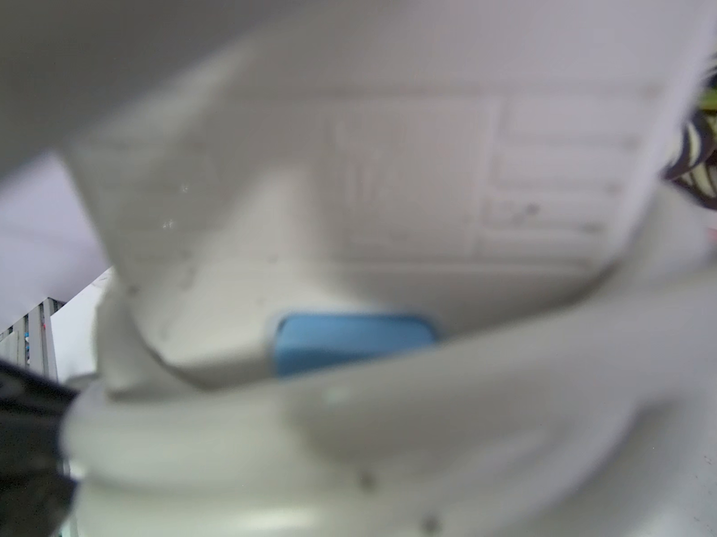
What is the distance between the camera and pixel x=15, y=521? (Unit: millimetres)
52
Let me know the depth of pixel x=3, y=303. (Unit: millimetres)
561
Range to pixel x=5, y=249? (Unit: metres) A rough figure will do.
0.53
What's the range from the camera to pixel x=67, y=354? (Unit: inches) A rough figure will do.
19
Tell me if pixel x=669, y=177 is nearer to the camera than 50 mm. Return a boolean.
False
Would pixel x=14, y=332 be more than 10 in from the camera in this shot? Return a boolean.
True
